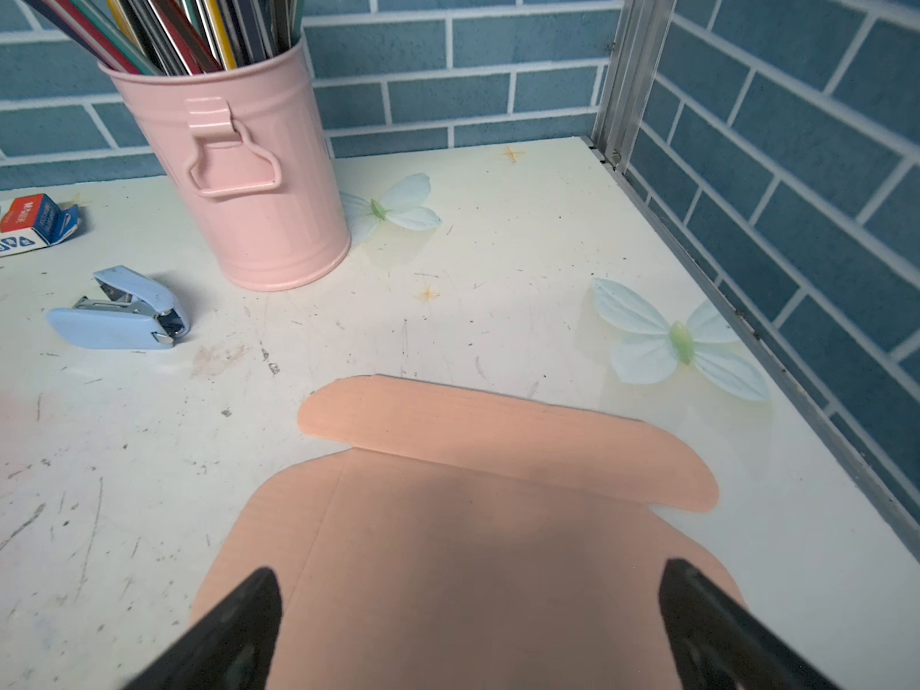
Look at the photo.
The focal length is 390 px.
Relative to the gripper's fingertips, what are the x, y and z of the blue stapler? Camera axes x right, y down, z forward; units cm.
(-17.6, -7.3, 12.0)
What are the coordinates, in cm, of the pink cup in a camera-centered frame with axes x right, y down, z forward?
(-11.1, -10.3, 18.4)
